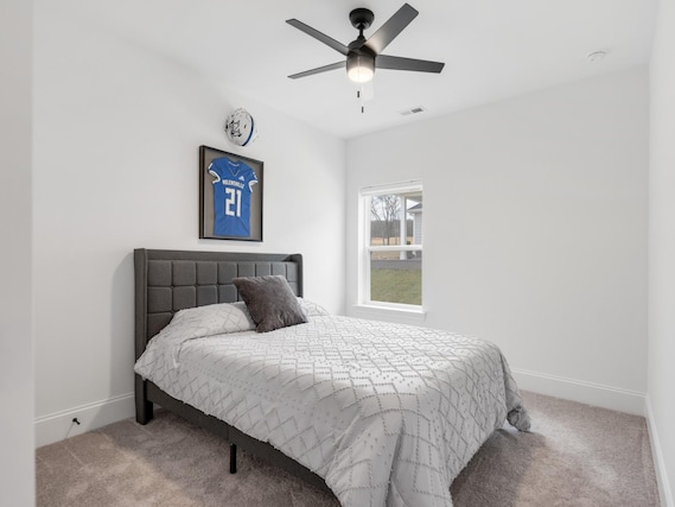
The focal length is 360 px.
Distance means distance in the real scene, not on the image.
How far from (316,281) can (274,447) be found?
2.56m

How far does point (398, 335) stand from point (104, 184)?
2235 mm

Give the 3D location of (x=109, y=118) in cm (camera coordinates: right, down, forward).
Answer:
(-156, -93, 255)

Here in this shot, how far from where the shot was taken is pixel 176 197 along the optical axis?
2.92 metres

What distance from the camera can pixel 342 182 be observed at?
4517 mm

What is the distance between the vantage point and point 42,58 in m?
2.26

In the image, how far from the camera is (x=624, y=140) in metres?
2.72

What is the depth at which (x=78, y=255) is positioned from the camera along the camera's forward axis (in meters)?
2.42

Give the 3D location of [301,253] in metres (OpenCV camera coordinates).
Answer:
(-0.38, 0.00, 3.98)

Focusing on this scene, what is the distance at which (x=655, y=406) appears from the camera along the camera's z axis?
7.00ft

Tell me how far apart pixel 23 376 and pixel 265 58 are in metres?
2.60

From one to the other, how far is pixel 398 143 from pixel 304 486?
341 cm

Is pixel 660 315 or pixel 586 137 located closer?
pixel 660 315

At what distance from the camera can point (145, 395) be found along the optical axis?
2557 millimetres

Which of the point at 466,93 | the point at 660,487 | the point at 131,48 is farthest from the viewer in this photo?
the point at 466,93

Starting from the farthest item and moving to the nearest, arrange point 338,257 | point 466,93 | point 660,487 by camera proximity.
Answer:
1. point 338,257
2. point 466,93
3. point 660,487

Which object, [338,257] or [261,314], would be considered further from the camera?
[338,257]

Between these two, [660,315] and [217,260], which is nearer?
[660,315]

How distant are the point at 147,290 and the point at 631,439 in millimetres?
3361

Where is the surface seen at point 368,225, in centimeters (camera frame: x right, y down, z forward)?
(40, -36, 455)

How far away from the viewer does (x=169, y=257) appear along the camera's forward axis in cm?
278

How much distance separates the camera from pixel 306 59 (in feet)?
9.08

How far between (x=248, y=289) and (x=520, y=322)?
240cm
